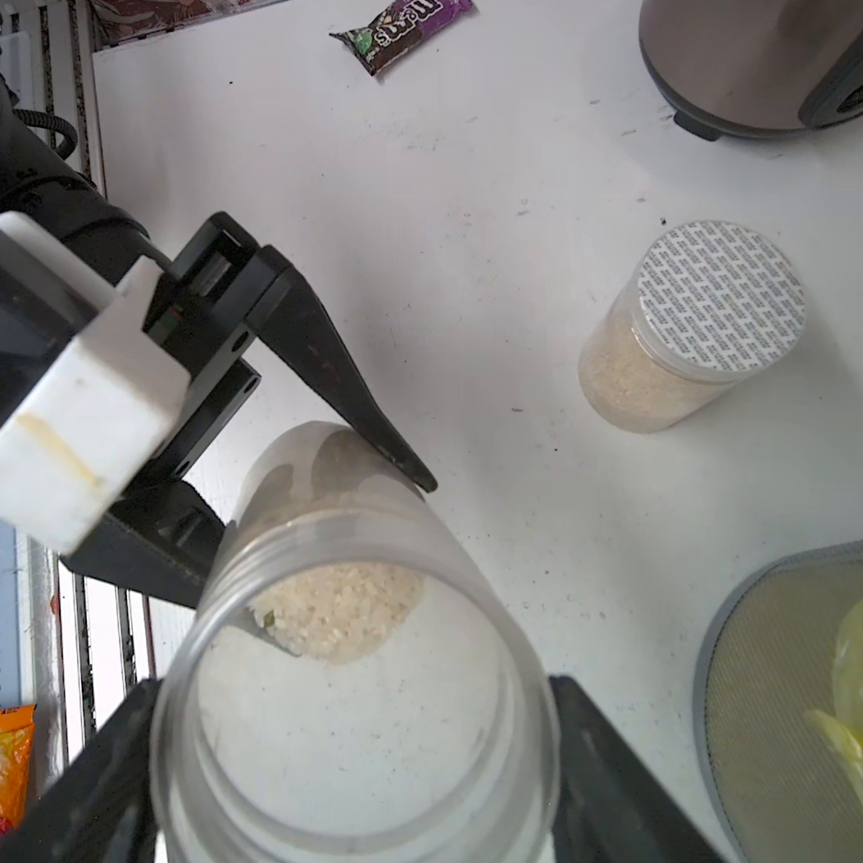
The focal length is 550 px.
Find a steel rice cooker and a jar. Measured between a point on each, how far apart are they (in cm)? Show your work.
Steel rice cooker: at (799, 2), depth ≈ 34.3 cm
Jar: at (706, 317), depth ≈ 28.9 cm
Offset in the image plane ≈ 21.1 cm
Depth offset = 34.3 − 28.9 = 5.4 cm
Total distance = √(offset in the image plane² + depth offset²) = √(21.1² + 5.4²) = 21.8 cm
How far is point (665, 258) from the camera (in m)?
0.301
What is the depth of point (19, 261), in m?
0.093
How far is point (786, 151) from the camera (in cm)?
45.4
